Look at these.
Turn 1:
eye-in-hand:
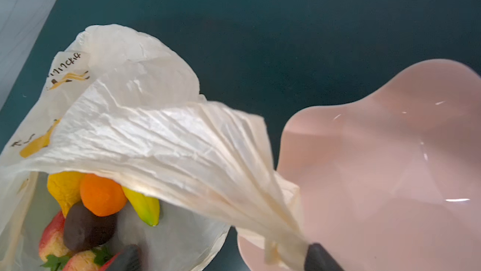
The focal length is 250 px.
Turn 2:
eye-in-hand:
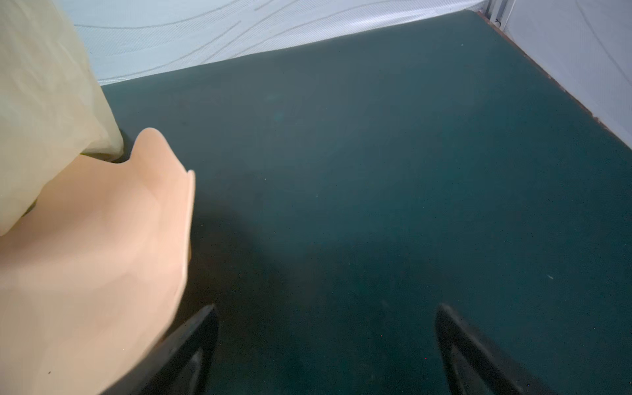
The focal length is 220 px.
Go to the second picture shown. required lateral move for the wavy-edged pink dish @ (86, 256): Left.
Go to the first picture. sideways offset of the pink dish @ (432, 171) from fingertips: 170 mm to the right.
